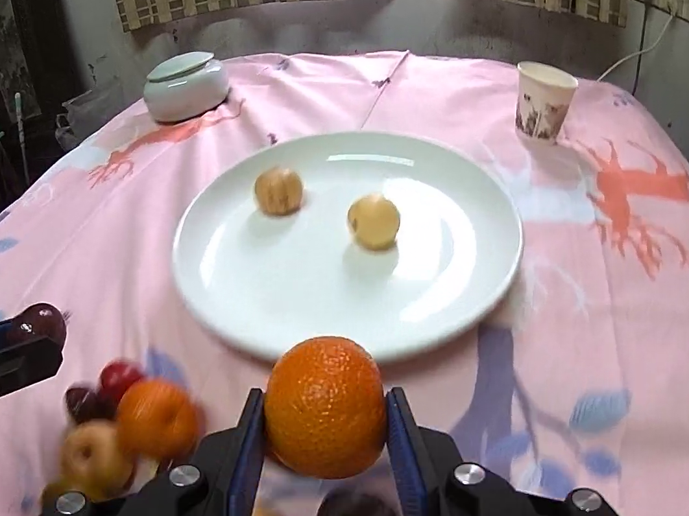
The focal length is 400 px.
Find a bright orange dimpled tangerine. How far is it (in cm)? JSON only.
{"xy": [325, 395], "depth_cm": 10.7}
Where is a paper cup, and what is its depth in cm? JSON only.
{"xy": [545, 87], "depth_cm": 32.8}
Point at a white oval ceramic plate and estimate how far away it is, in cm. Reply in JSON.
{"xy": [270, 283], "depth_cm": 28.2}
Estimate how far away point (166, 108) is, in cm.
51.9
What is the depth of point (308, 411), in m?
0.105
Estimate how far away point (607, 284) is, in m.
0.245
